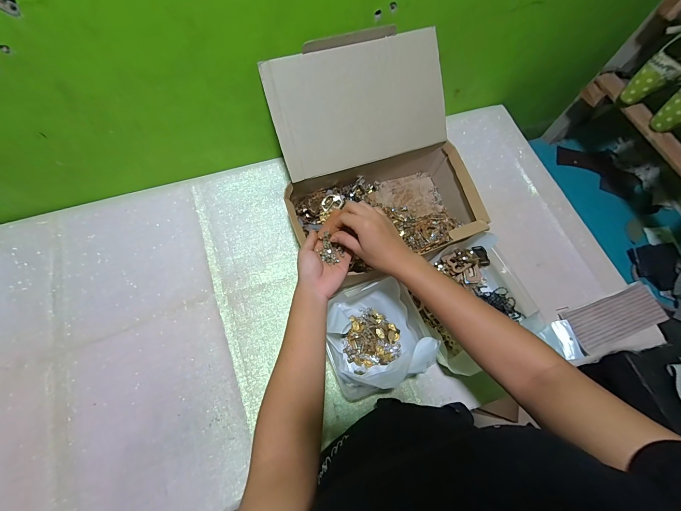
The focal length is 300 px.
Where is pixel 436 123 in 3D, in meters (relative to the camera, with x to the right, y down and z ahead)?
(0.183, -0.254, 0.579)

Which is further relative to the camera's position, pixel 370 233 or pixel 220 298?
pixel 220 298

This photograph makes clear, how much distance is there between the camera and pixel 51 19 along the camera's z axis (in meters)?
0.36

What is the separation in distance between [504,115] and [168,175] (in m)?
0.80

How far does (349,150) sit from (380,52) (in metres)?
0.17

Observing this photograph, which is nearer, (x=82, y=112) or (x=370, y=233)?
(x=370, y=233)

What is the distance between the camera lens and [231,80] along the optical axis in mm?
485

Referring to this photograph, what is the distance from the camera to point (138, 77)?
447 millimetres

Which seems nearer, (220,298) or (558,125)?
(220,298)

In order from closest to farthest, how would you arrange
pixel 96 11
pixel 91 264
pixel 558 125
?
pixel 96 11, pixel 91 264, pixel 558 125

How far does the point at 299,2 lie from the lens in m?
0.43

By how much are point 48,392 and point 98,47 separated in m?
0.53

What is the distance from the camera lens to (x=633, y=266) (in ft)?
2.59

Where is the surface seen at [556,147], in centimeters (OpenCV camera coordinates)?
(65.7, -32.7, 91.9)

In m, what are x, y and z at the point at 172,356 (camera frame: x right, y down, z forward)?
(-0.292, 0.177, 0.526)

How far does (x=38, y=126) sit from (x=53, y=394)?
425mm

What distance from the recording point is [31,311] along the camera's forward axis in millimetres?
536

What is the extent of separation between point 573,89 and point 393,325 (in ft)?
2.70

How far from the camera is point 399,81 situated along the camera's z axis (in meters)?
0.54

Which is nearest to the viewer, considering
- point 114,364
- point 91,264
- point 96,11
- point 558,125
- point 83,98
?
point 96,11

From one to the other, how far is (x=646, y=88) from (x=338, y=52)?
0.63 metres

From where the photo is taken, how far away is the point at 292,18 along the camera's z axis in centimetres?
44.3

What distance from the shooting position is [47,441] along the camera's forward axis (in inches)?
18.69
